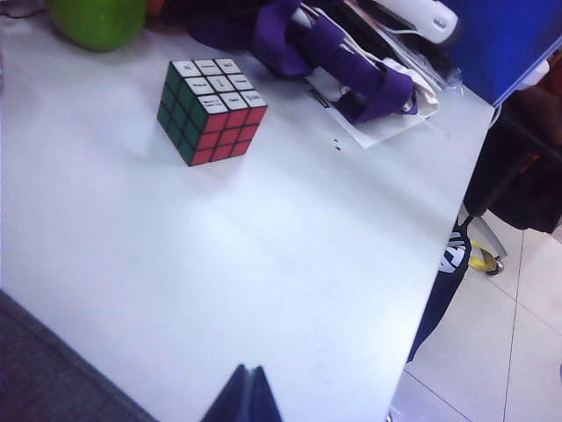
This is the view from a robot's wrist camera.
Along the viewing direction, how far away is the cube (cm)? I'd estimate 27.8 cm.
How long would a straight line from point <54, 99> to point <456, 309> be (cm)? They're about 151.3 cm apart.
